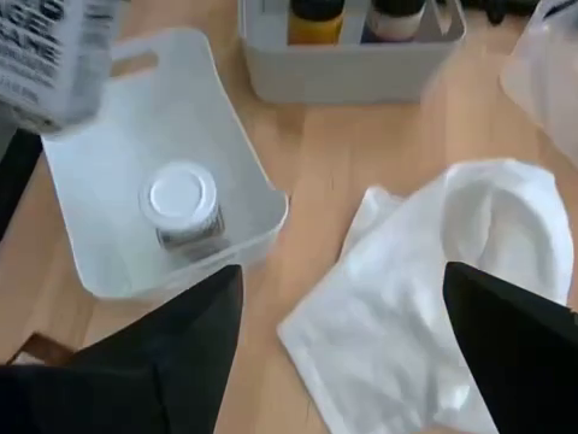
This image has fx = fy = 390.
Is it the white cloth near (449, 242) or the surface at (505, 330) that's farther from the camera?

the white cloth near (449, 242)

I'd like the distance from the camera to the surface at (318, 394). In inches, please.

11.5 in

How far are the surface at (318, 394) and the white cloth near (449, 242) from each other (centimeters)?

15.8 cm

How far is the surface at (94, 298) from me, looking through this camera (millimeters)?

320 mm

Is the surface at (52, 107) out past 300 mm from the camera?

no

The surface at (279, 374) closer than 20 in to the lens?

yes

